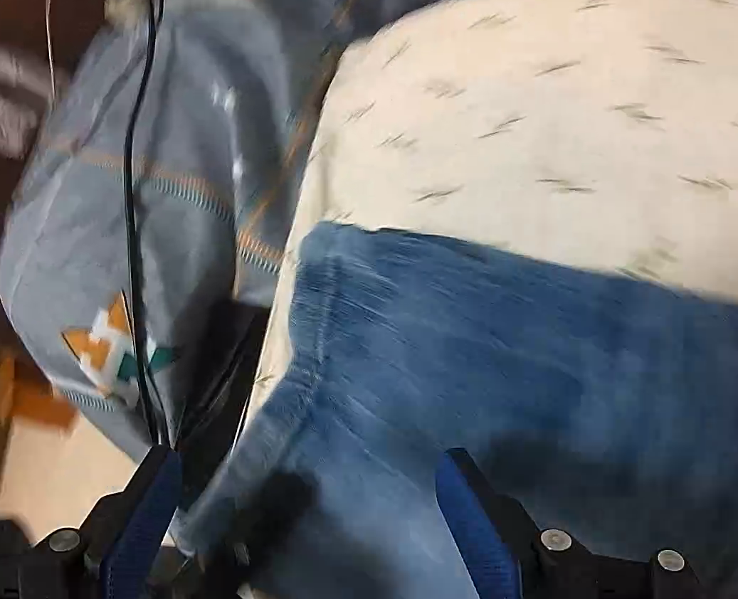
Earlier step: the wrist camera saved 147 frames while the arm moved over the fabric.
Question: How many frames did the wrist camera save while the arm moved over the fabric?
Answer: The wrist camera saved 147 frames.

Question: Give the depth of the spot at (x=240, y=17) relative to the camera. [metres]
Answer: ~0.319 m

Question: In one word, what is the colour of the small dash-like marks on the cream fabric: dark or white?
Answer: Dark

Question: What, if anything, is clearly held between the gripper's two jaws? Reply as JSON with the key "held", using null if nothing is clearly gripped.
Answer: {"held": null}

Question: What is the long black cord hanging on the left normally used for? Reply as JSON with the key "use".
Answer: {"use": "carrying electrical power or signals"}

